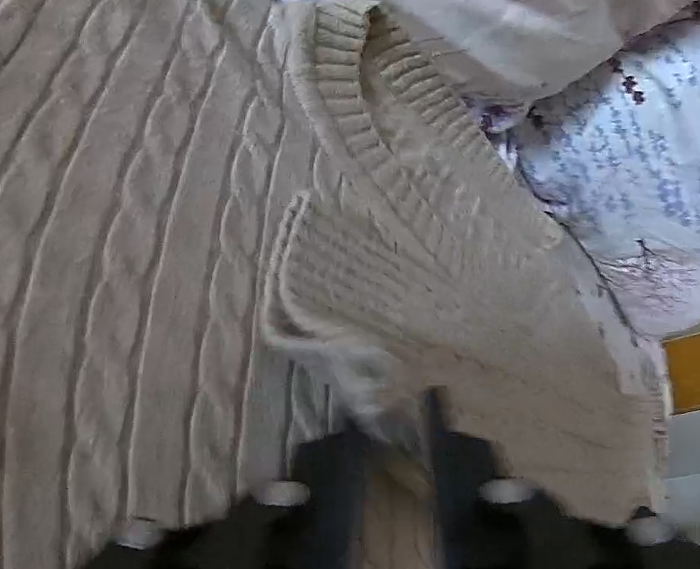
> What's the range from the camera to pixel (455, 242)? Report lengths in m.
0.208 m
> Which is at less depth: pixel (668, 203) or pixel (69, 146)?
Pixel (69, 146)
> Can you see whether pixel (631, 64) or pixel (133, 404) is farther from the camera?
Pixel (631, 64)
